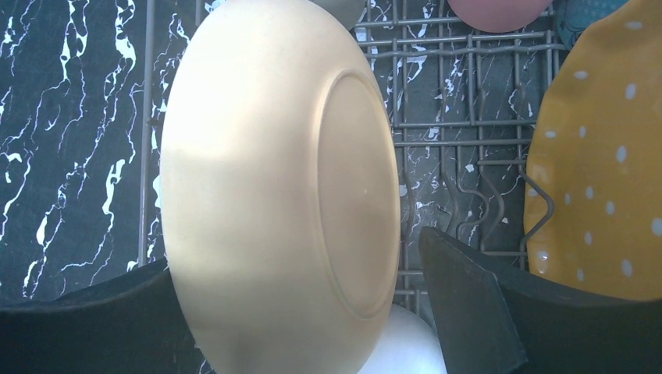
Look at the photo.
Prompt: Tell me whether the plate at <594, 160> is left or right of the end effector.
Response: Right

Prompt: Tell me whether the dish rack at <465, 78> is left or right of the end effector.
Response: Right

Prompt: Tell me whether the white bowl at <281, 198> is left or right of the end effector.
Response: Left

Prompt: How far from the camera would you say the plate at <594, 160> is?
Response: 0.190 m

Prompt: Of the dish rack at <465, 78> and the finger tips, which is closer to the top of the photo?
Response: The dish rack at <465, 78>

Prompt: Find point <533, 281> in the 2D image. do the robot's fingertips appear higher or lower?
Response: Higher

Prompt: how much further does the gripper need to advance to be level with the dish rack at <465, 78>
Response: 0.160 m

